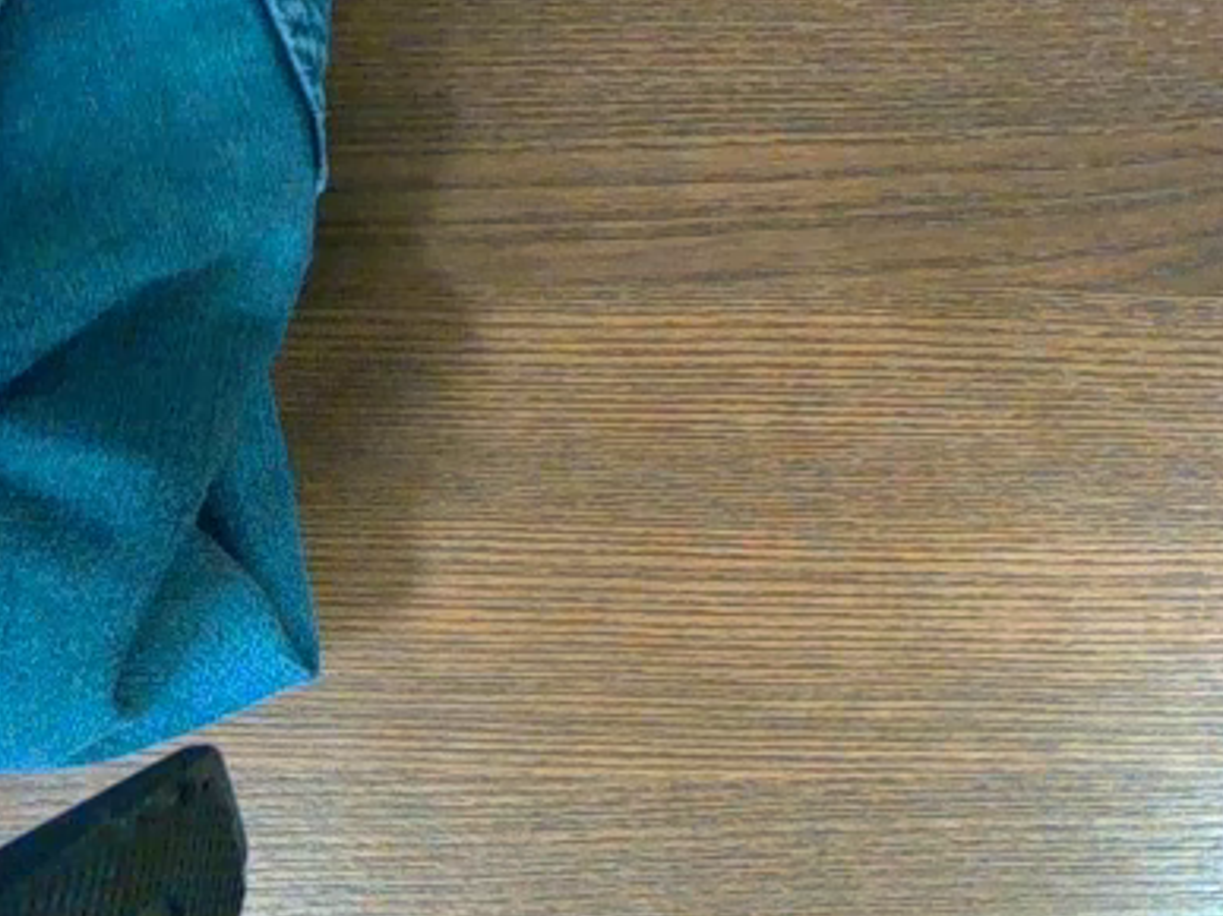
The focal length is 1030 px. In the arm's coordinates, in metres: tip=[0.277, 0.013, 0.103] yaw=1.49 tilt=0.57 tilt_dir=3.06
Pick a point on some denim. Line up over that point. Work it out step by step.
Denim: at (23, 604)
Where the gripper would land: (738, 663)
Error right in the picture: about -0.108 m
Error up in the picture: about 0.014 m
Picture right, in the arm's axes = (cos(yaw), sin(yaw)) = (cos(1.49), sin(1.49)) = (0.081, 0.997)
Picture up, in the arm's axes = (-sin(yaw), cos(yaw)) = (-0.997, 0.081)
Move = error right * picture right + error up * picture up = -0.108 * (0.081, 0.997) + 0.014 * (-0.997, 0.081) = (-0.023, -0.107) m
New position = tip + move = (0.277, 0.013) + (-0.023, -0.107) = (0.254, -0.094) m
Distance to move = sqrt((-0.023)^2 + (-0.107)^2) = 0.109 m
Lined up already (within 0.02 m)? 0.109 >= 0.02, so no
